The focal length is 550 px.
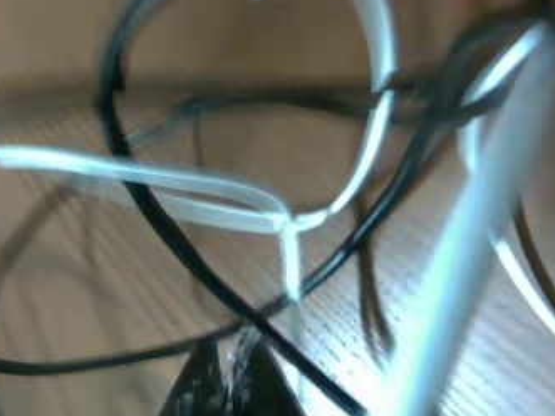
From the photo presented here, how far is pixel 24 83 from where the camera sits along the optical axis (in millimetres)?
279

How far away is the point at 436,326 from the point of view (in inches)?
6.68

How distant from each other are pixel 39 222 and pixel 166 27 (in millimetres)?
124

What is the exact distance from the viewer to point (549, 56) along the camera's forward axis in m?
0.154

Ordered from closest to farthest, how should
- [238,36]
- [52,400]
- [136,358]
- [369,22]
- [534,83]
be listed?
[534,83]
[369,22]
[238,36]
[136,358]
[52,400]

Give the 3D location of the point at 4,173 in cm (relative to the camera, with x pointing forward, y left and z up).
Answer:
(29.1, 15.4, 1.9)

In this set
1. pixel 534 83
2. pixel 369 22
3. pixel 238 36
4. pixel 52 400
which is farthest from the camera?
pixel 52 400

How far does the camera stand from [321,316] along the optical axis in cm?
19.0

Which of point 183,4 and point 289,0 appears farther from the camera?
point 183,4

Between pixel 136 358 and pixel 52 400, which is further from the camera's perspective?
pixel 52 400

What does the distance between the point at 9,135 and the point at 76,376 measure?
0.447 ft

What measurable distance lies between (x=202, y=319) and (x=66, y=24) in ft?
0.533

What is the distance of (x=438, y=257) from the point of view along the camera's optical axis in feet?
0.555

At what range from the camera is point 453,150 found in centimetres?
16.7

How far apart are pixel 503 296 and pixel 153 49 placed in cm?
16.4

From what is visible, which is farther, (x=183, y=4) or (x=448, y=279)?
(x=183, y=4)

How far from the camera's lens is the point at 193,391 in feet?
0.248

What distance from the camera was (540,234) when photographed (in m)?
0.156

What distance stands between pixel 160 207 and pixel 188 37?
0.071m

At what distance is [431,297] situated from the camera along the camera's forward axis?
0.170 meters

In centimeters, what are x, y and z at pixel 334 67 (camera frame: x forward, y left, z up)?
(18.6, -1.9, 4.7)

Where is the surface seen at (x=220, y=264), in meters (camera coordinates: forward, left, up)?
(0.211, 0.023, -0.022)
